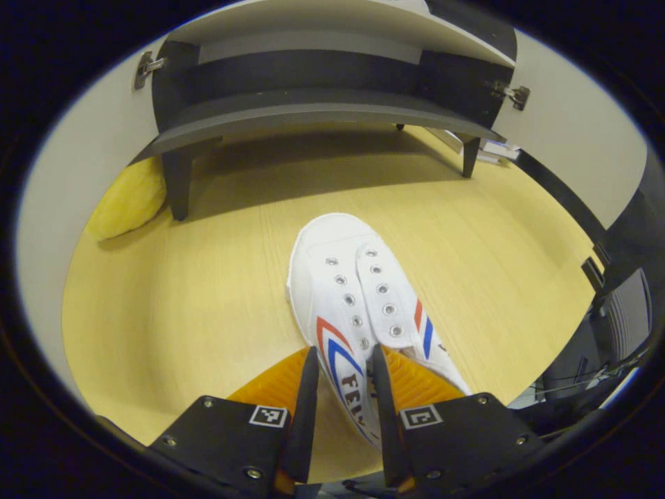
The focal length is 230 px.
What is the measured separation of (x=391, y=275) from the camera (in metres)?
0.152

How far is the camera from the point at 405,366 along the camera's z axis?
0.330ft

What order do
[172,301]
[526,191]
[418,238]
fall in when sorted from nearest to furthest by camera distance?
[172,301] → [418,238] → [526,191]

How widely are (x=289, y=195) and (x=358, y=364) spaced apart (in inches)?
8.73

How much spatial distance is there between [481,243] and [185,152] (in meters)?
0.360

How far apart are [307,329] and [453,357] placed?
0.128 meters

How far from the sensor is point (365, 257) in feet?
0.523

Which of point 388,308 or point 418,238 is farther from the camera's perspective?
point 418,238

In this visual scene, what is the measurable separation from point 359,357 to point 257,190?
0.803 ft

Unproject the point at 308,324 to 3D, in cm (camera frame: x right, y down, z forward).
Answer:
(-1.6, 5.7, 13.9)

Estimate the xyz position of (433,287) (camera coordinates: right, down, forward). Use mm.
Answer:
(95, 42, 191)

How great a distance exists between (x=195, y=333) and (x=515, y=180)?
0.657 m

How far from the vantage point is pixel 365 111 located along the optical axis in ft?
0.572

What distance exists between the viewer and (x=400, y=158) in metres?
0.343

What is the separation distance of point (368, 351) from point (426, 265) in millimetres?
122

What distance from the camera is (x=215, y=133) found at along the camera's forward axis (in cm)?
14.6

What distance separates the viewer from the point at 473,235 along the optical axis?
239mm

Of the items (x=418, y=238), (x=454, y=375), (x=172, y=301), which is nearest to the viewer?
(x=454, y=375)

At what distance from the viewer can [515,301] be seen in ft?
0.591

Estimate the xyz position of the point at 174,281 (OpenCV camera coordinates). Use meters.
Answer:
(-0.161, 0.036, 0.180)

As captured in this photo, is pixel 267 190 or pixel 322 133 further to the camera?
pixel 322 133

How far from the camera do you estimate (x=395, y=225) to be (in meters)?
0.239

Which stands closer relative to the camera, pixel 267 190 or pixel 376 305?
pixel 376 305
